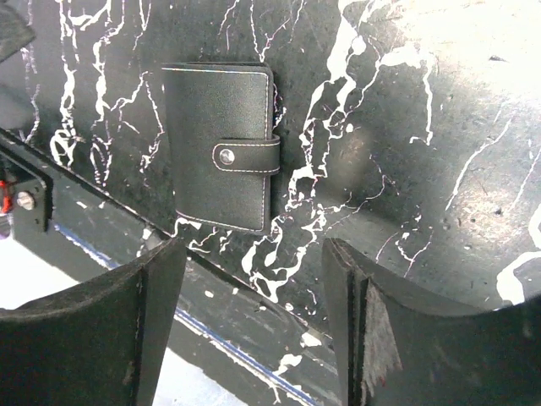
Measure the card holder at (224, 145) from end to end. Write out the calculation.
Actual span: about 10.4 cm
Opposite edges: (218, 64), (228, 228)
Span in the image = sqrt((228 - 218)^2 + (228 - 64)^2) = 164 px
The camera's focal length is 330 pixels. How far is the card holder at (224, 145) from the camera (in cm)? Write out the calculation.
Depth = focal length * actual span / span in the image = 330 * 10.4 / 164 = 20.9 cm
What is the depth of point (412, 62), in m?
0.168
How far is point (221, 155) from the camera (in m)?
0.204
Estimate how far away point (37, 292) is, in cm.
40.7
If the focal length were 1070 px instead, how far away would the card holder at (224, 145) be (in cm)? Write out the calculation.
Depth = focal length * actual span / span in the image = 1070 * 10.4 / 164 = 67.9 cm
